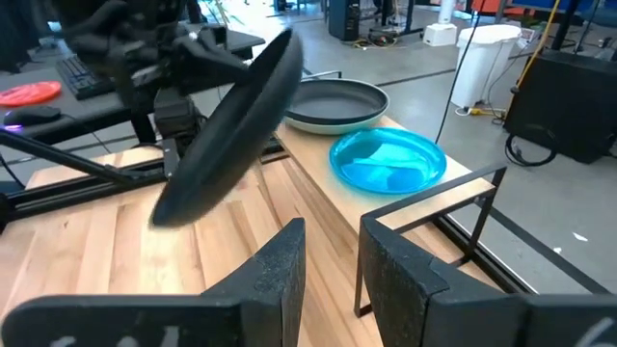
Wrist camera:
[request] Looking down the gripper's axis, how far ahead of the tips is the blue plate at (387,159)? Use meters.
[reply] 0.328 metres
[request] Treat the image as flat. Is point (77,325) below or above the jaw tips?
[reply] below
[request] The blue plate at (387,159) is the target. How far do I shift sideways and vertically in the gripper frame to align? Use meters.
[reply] right 0.104 metres and down 0.078 metres
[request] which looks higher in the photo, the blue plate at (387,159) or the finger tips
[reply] the blue plate at (387,159)
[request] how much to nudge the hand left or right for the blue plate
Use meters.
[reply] right 0.104 metres
